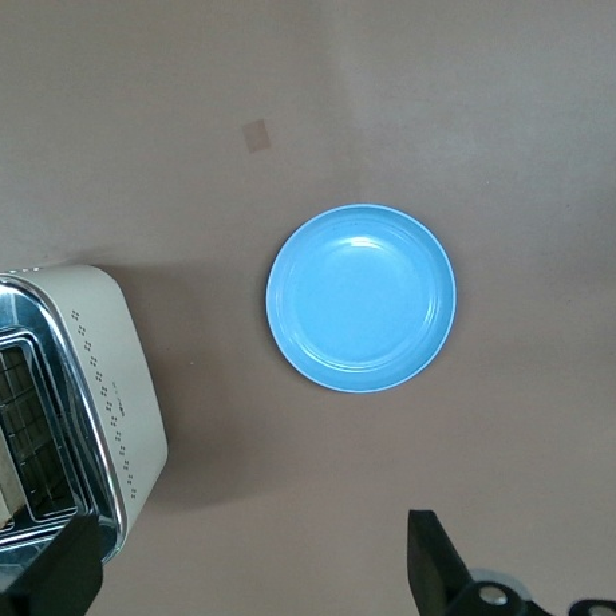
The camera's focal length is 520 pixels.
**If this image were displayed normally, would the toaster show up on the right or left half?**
Left.

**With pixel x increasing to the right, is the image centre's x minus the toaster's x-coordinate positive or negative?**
Positive.

